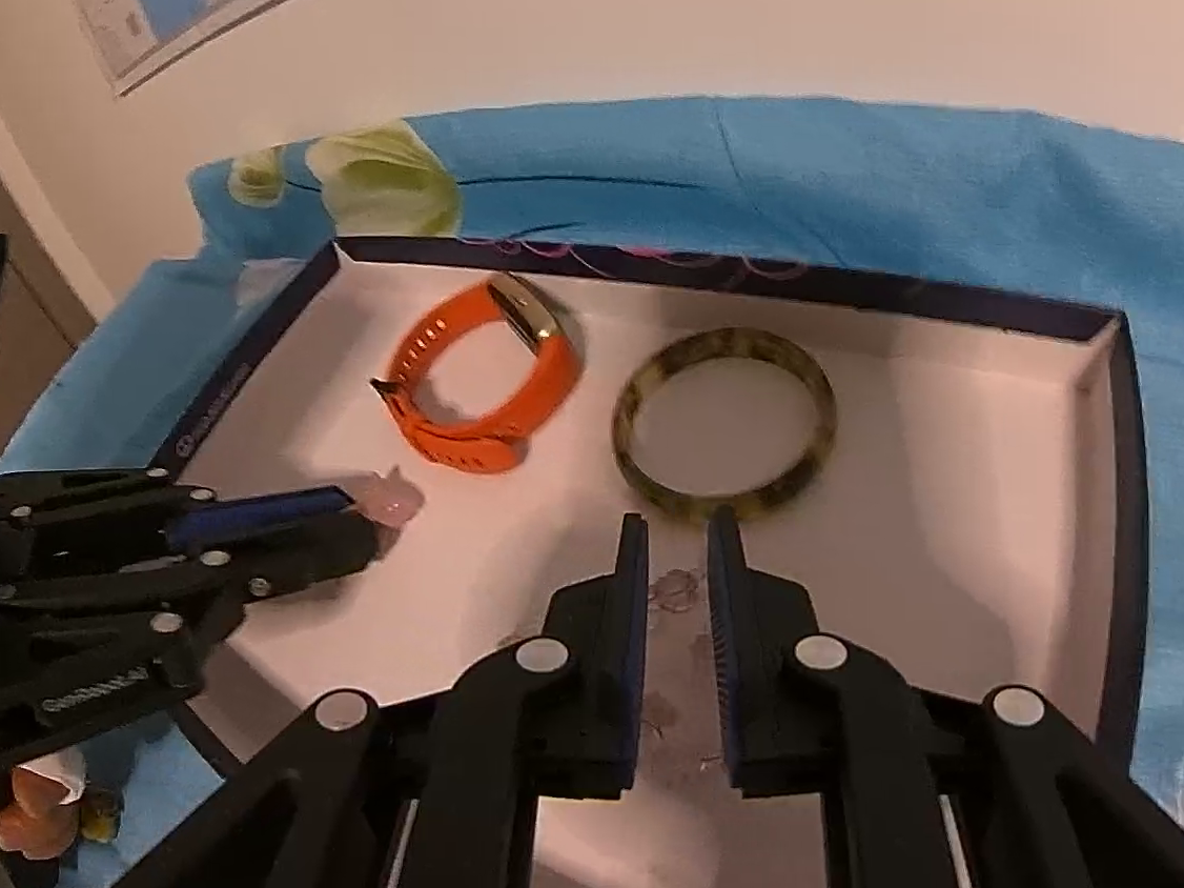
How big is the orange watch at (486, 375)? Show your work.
Physical span ≈ 5.9 cm
Edges: (415, 447), (552, 309)
Span in pixels = √((552 − 415)² + (447 − 309)²) = 194 px
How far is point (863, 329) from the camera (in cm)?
17.7
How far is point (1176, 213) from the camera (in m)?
0.166
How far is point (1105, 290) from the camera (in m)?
0.190
